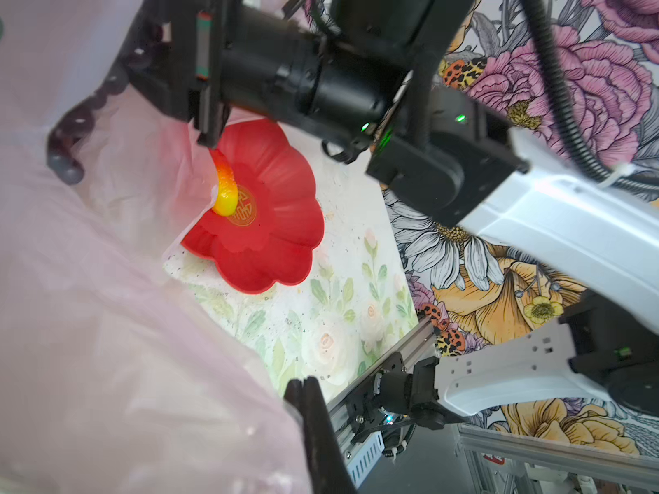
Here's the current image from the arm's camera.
So how far away from us is the point at (224,240) in this picture? I need it in centimetres.
36.7 cm

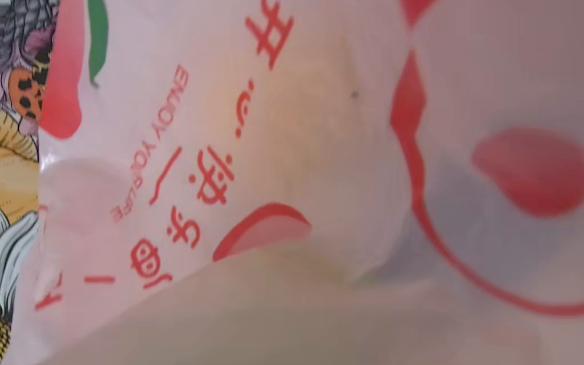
So how far away from us is the point at (32,114) in this picture? I need it in centimetres.
44.5 cm

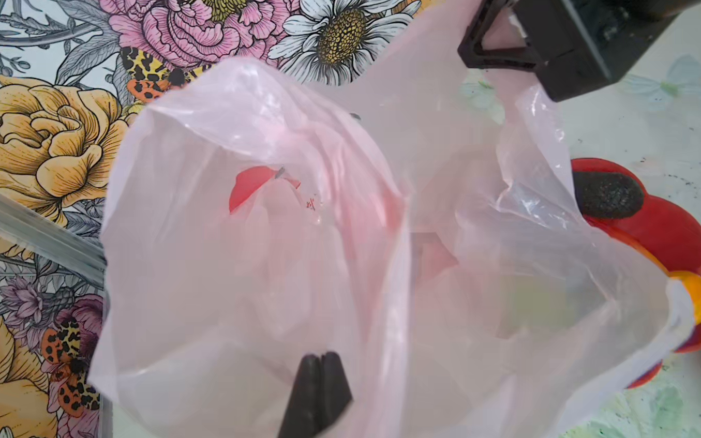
So how far away from us is the point at (675,196) in this picture? I need it in centimetres.
46.3 cm

